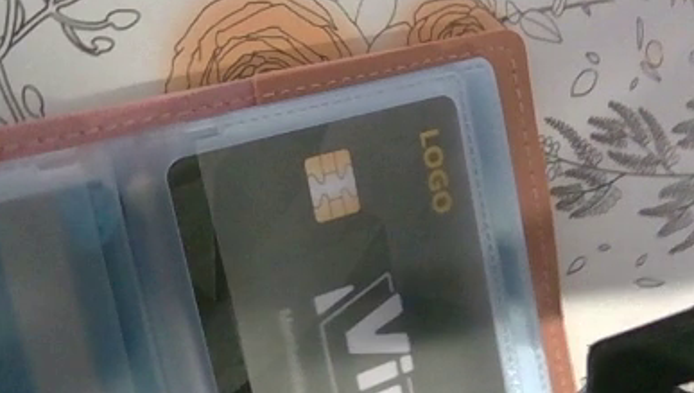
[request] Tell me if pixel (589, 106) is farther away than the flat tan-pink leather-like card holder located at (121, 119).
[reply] yes
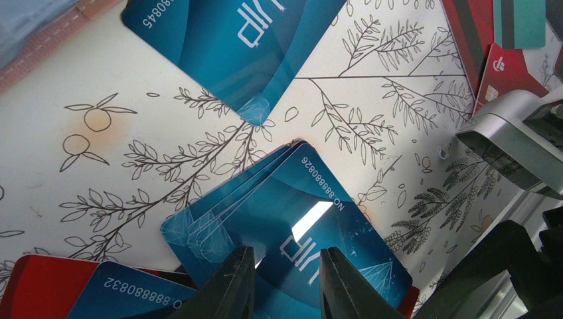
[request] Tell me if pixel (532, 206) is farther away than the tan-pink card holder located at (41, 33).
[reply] yes
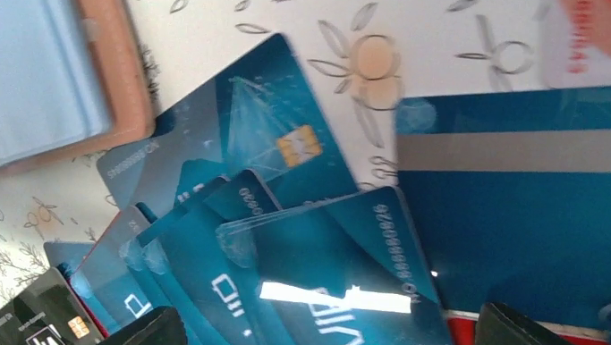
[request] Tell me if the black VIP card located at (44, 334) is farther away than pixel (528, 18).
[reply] yes
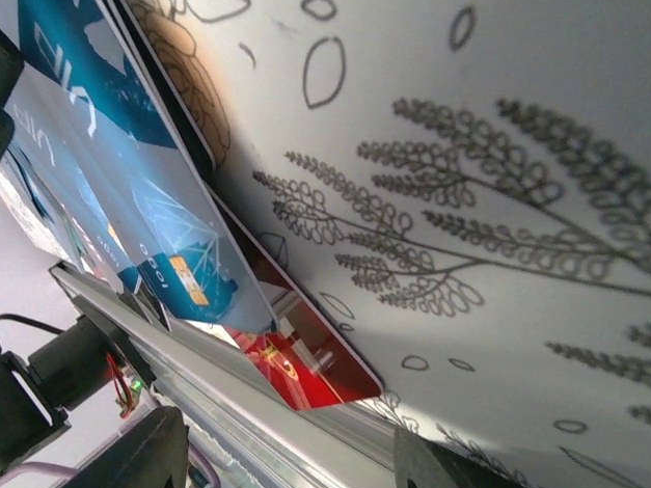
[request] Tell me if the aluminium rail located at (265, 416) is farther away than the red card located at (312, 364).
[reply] yes
